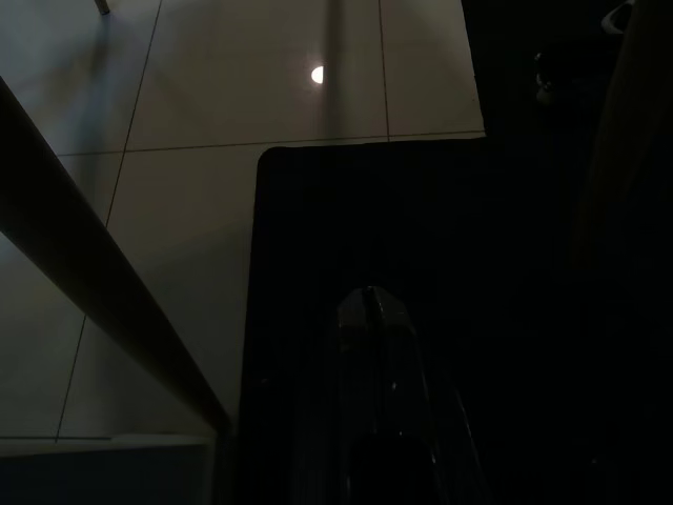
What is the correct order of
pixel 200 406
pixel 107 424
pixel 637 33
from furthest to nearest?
pixel 107 424 → pixel 200 406 → pixel 637 33

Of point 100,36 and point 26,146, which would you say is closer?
point 26,146

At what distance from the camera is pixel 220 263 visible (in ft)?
2.728

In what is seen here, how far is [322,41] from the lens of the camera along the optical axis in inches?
41.35

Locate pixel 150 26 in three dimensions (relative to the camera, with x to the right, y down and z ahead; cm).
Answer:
(-51.7, -60.3, 114.9)

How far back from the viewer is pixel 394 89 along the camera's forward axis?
959 millimetres

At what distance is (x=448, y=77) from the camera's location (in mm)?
958

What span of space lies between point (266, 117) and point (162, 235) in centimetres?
34.5

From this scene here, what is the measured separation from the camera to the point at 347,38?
41.18 inches

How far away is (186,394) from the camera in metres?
0.495

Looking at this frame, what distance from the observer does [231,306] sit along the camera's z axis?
2.610 feet

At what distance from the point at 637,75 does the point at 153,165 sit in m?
0.885

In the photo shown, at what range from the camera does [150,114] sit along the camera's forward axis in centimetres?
100.8

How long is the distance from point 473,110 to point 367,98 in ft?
0.758

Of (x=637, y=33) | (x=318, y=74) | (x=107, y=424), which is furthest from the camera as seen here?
(x=318, y=74)

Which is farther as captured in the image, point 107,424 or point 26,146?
point 107,424

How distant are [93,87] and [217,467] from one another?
3.142ft

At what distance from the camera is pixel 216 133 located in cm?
96.1

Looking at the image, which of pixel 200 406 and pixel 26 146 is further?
pixel 200 406

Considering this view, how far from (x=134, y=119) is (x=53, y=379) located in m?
0.591

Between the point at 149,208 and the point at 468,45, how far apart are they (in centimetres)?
80.3

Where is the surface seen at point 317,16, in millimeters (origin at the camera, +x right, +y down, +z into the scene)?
(-66, -599, 1092)

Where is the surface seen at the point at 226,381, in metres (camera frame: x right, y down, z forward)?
(-0.201, 0.226, 0.742)
